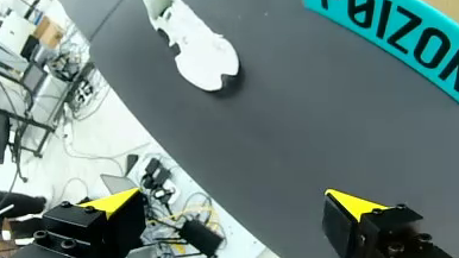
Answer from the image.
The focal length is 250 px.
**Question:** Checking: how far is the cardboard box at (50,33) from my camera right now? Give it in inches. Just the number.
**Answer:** 85.6

